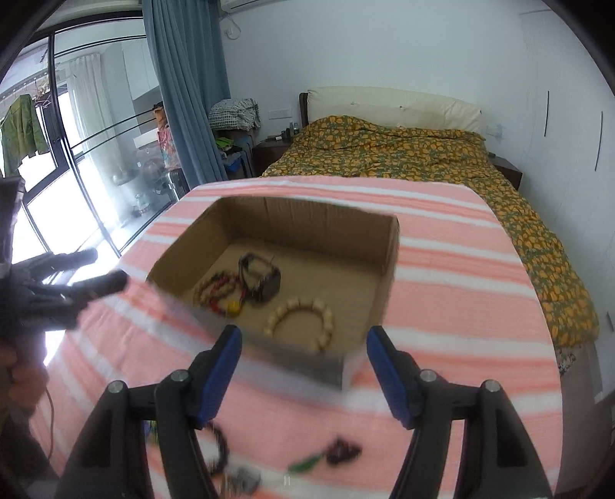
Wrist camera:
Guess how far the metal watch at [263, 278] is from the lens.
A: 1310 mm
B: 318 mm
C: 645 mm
B: 318 mm
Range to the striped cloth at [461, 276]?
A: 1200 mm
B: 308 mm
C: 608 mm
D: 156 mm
B: 308 mm
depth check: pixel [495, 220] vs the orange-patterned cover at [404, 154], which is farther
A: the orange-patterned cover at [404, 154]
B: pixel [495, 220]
A: the orange-patterned cover at [404, 154]
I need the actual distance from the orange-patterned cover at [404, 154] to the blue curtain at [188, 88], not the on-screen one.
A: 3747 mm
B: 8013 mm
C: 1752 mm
C: 1752 mm
